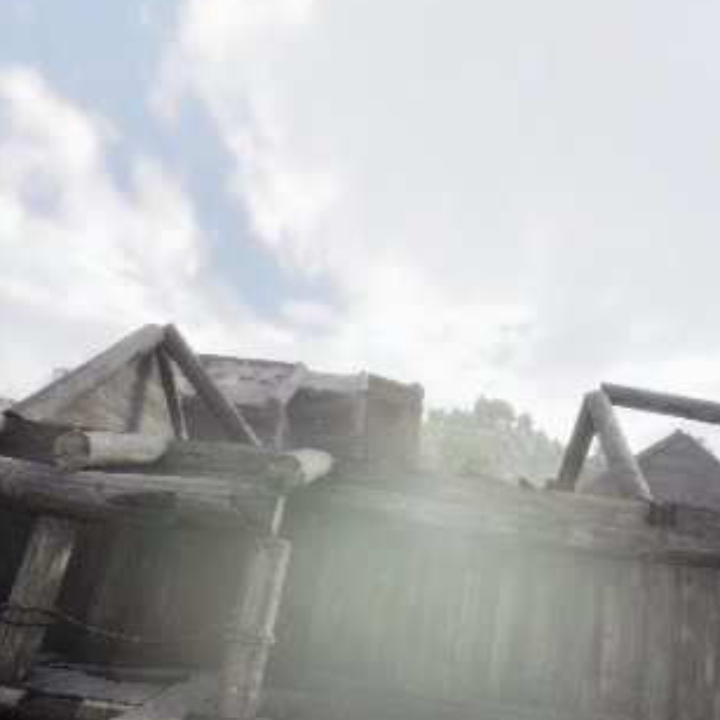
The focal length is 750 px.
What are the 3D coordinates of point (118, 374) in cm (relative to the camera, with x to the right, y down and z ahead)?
(-449, 38, 1486)

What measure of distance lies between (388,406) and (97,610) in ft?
76.6

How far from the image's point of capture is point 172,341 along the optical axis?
16.3 meters

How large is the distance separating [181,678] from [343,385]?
20.2 metres

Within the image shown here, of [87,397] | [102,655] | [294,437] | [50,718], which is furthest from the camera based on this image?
[294,437]

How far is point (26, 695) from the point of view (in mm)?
7294

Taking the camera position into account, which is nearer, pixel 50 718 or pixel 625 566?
pixel 50 718

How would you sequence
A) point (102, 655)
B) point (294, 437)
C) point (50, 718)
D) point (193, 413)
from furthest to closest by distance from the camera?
point (294, 437), point (193, 413), point (102, 655), point (50, 718)

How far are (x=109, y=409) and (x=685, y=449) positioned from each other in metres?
22.6

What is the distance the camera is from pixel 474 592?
956 centimetres

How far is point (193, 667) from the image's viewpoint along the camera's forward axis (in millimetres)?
9217

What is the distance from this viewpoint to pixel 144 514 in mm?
8023

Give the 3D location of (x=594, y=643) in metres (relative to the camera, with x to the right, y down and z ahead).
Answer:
(3.07, 3.73, 9.16)

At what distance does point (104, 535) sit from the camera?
33.3ft

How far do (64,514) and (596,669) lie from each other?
262 inches

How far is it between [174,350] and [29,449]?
5.85 meters

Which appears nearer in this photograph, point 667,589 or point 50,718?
point 50,718

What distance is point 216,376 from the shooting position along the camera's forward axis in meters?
28.0

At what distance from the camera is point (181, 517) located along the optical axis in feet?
25.8

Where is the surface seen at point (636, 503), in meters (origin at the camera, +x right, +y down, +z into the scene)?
(3.81, 1.98, 9.82)

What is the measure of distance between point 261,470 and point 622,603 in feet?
17.0

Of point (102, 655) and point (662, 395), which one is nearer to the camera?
point (102, 655)

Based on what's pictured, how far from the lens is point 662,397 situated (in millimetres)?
14931
